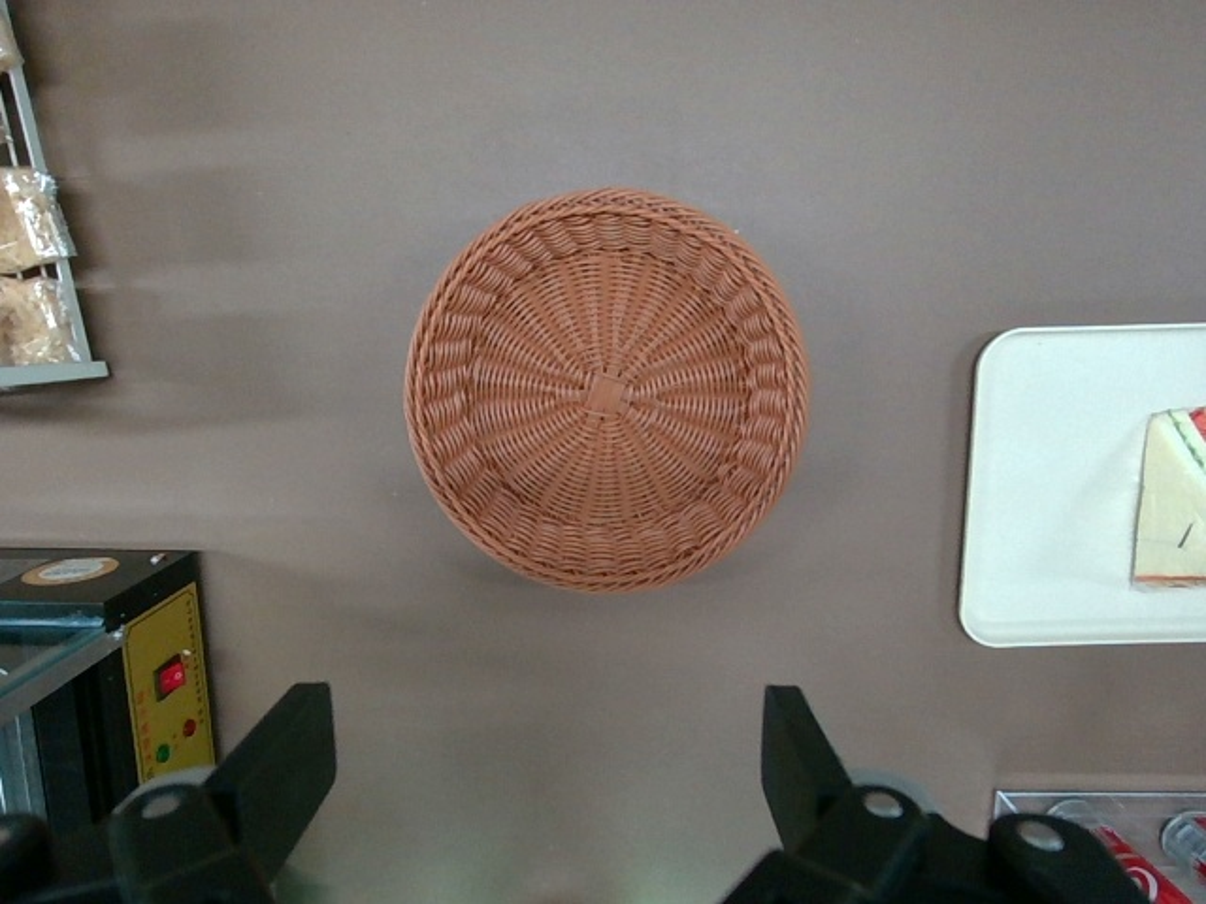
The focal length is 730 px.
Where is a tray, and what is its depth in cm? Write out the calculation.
Pixel: (1065, 394)
Endpoints: (1082, 328), (1082, 643)
Size in the image = 643 − 328 = 315 px
True size ≈ 26.4 cm
Depth = focal length × true size ÷ size in the image = 730 × 26.4 ÷ 315 = 61.2 cm
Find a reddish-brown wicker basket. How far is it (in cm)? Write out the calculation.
Pixel: (609, 362)
Endpoints: (465, 532), (749, 249)
Size in the image = √((749 − 465)² + (532 − 249)²) = 401 px
True size ≈ 29.0 cm
Depth = focal length × true size ÷ size in the image = 730 × 29.0 ÷ 401 = 52.8 cm
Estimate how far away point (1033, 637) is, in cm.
61.4
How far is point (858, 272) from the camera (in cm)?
56.2
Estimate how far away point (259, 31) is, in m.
0.535
